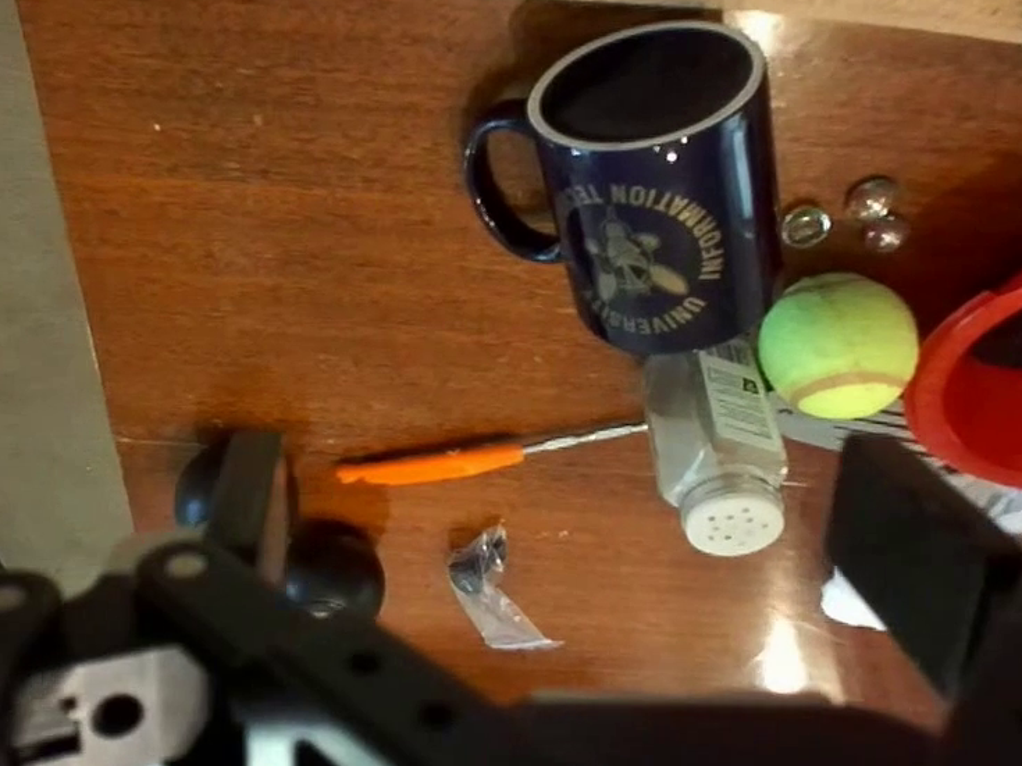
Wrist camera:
Q1. Give me the width of the navy mug, please. No need to be exact.
A1. 12cm

Q2. The wooden tabletop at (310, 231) — depth? No need to be exact.
A2. 46cm

